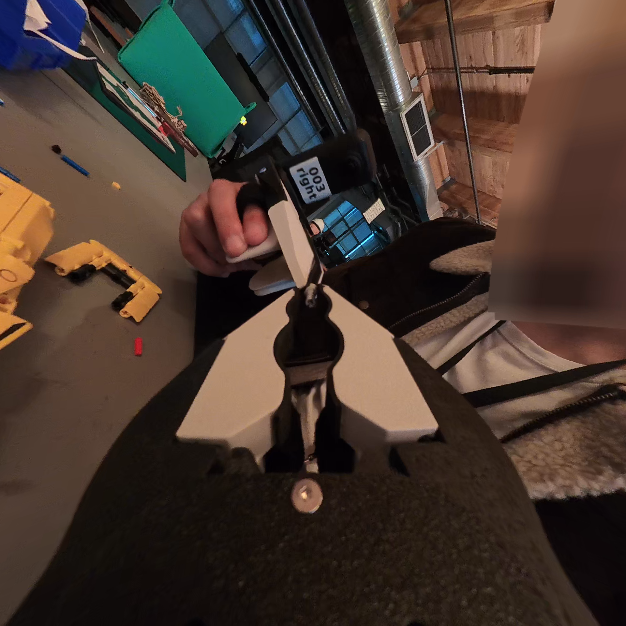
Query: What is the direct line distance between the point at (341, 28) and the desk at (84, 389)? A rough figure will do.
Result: 5.44 metres
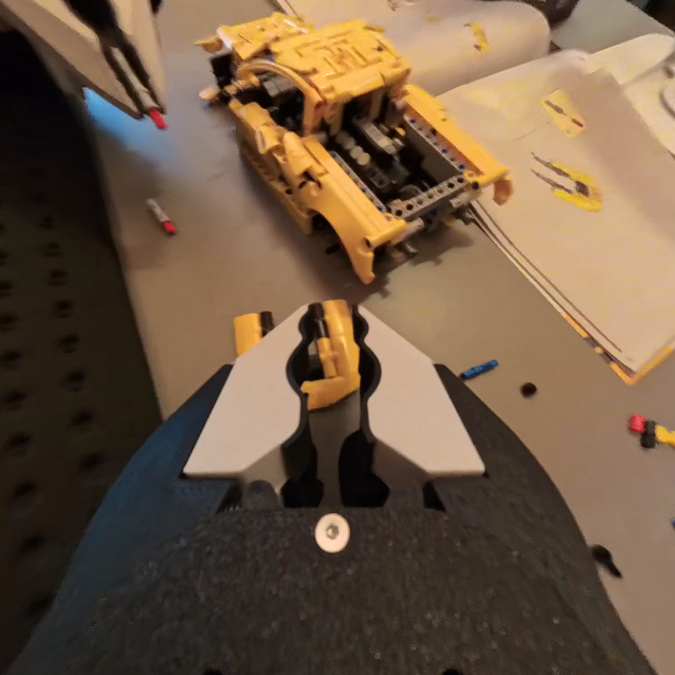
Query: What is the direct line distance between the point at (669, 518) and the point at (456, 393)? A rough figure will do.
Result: 0.18 metres
